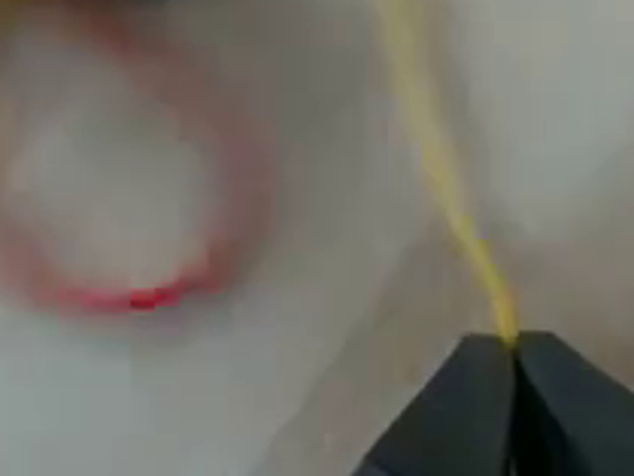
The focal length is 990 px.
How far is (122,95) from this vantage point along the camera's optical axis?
11.8cm

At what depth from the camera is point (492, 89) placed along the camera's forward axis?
112 millimetres

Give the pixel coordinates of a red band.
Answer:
(104, 186)

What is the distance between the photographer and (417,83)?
4.46 inches

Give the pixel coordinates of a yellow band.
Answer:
[408, 22]

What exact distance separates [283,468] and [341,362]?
1.5cm

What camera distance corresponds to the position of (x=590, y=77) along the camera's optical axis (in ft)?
0.361

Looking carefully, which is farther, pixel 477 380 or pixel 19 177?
pixel 19 177

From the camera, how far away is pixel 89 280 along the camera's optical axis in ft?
0.395

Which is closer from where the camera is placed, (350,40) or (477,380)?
(477,380)

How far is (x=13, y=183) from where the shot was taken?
0.121 m

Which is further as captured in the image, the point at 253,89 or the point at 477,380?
the point at 253,89

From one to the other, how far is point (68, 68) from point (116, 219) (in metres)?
0.019

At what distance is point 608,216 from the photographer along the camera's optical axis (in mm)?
111

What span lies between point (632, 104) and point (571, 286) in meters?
0.022

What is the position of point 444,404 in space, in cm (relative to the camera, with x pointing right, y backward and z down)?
(1.1, -8.4, 1.4)

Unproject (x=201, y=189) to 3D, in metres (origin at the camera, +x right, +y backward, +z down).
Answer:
(-0.013, -0.118, -0.006)

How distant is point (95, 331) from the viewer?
0.121m

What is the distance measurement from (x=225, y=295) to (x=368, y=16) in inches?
1.44
